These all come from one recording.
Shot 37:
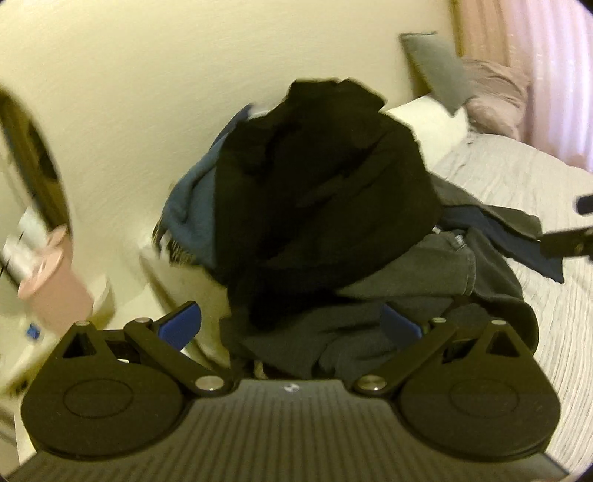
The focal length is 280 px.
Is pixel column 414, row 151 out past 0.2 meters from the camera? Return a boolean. True
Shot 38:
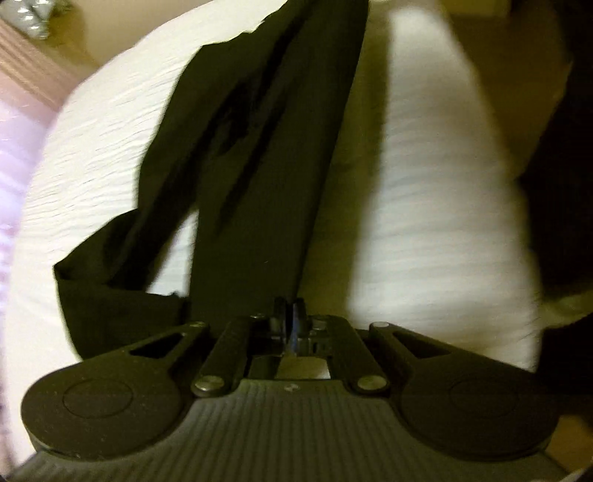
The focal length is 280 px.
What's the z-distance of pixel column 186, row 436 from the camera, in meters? 0.042 meters
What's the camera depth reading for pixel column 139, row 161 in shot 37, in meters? 0.487 meters
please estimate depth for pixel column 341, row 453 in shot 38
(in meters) 0.040 meters
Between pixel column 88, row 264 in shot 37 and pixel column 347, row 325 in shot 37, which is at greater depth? Pixel column 88, row 264 in shot 37
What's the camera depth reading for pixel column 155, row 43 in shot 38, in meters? 0.566 meters
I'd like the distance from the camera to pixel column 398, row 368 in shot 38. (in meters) 0.070 meters
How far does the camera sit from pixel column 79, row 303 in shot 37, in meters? 0.412 meters
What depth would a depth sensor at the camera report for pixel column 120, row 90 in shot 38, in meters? 0.538 meters
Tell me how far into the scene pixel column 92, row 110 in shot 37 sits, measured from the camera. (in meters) 0.377 meters
